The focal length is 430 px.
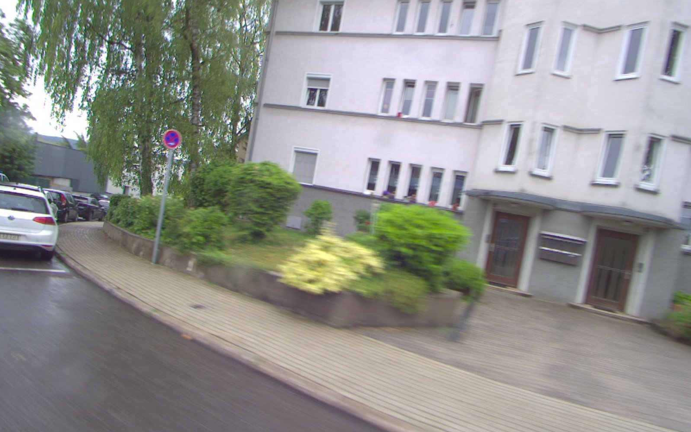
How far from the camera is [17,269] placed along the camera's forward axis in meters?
7.88

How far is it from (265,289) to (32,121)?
3949 centimetres

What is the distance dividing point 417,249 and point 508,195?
649 cm

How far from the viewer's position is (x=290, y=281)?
6.45 metres

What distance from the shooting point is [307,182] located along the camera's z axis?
17322 millimetres

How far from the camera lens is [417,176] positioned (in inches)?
758

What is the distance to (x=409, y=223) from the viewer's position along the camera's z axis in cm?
686

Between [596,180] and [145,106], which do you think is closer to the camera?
[596,180]

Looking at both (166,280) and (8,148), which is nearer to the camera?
(166,280)

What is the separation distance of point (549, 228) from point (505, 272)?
1828 mm

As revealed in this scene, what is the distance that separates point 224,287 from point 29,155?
4348cm

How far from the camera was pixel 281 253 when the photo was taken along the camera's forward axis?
9.32 m

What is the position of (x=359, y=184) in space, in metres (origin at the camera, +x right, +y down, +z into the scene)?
(0.55, -1.14, 16.38)

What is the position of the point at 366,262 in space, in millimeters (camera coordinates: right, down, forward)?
(318, 674, 6376)

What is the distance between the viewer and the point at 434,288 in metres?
7.11

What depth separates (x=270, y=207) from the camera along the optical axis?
9604 millimetres

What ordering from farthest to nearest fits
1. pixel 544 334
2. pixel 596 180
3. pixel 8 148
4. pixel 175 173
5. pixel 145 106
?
pixel 8 148, pixel 175 173, pixel 145 106, pixel 596 180, pixel 544 334

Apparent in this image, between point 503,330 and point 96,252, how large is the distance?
32.5 ft

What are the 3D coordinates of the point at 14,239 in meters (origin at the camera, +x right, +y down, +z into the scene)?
(-6.66, 0.46, 8.42)

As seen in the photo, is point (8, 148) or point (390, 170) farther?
point (8, 148)

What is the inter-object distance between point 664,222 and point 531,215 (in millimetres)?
3173

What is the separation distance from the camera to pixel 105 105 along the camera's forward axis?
13495mm

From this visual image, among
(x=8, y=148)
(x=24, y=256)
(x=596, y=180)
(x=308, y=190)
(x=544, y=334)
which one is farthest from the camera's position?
(x=8, y=148)
